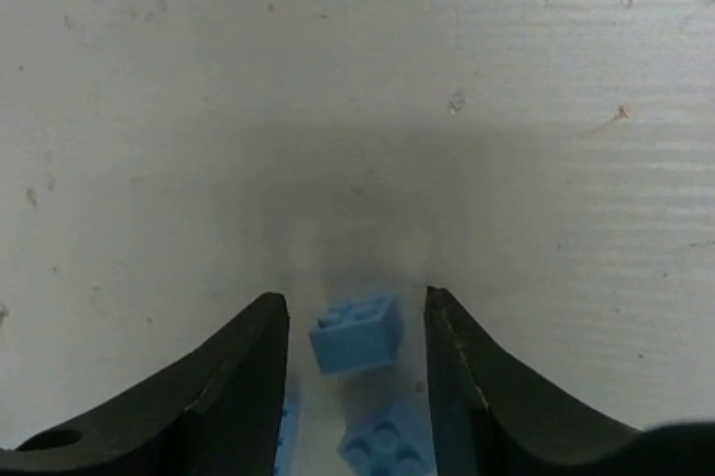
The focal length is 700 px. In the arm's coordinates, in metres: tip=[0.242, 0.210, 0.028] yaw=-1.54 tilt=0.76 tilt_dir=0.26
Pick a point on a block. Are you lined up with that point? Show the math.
Block: at (359, 334)
Where the gripper would land if lowered straight down: (355, 307)
Offset right in the picture ≈ 0.002 m
Offset up in the picture ≈ -0.005 m
Picture right, in the arm's axes = (cos(yaw), sin(yaw)) = (cos(-1.54), sin(-1.54)) = (0.031, -1.000)
Picture up, in the arm's axes = (-sin(yaw), cos(yaw)) = (1.000, 0.031)
Move = offset right * picture right + offset up * picture up = 0.002 * (0.031, -1.000) + (-0.005) * (1.000, 0.031) = (-0.005, -0.002) m
Goal = tip + move = (0.242, 0.210) + (-0.005, -0.002) = (0.237, 0.208) m
Distance to move = sqrt((-0.005)^2 + (-0.002)^2) = 0.005 m
Lined up (within 0.02 m)? 0.005 < 0.02, so yes
